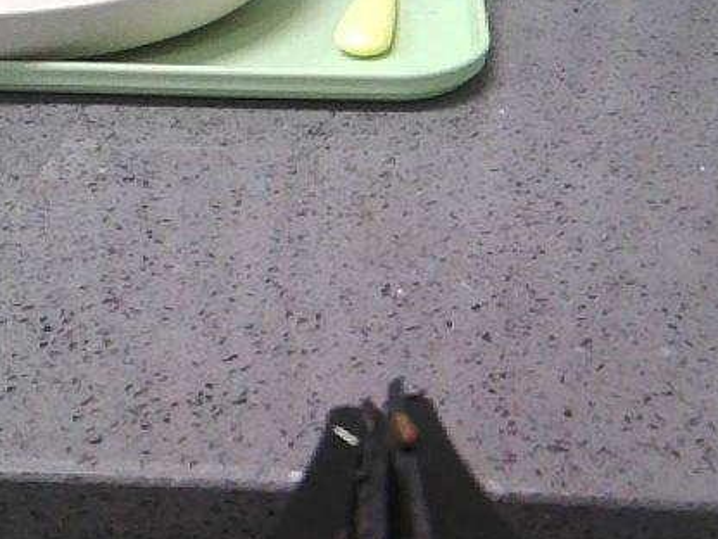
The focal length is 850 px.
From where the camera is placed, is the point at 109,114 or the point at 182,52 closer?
the point at 109,114

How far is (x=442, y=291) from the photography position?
218mm

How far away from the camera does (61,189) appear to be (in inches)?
10.15

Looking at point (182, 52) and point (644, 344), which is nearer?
point (644, 344)

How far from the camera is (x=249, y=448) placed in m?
0.18

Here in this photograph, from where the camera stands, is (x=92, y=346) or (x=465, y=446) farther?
(x=92, y=346)

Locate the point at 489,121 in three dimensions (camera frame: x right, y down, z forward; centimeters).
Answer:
(4.5, -5.1, 29.0)

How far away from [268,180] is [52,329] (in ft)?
0.27

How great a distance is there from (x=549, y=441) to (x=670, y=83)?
0.18m

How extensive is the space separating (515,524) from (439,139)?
0.475 feet

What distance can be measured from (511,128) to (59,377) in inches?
6.56

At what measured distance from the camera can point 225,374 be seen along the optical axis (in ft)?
0.64

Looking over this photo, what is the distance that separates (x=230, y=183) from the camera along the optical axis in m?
0.26

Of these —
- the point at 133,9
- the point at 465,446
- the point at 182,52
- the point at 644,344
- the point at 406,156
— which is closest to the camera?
the point at 465,446

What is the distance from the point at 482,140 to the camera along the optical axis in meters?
0.28

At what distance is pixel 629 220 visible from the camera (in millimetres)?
242

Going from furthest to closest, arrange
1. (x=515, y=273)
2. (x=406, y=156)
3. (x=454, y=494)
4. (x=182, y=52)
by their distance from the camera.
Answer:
(x=182, y=52) → (x=406, y=156) → (x=515, y=273) → (x=454, y=494)

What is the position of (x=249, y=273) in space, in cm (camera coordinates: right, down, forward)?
(-2.9, 0.1, 22.4)

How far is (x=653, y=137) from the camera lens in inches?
11.02

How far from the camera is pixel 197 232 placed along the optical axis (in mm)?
239

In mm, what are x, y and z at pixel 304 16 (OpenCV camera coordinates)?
(-23, -109, 363)

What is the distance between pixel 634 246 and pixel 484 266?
0.04 metres

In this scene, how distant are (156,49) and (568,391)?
0.730 feet
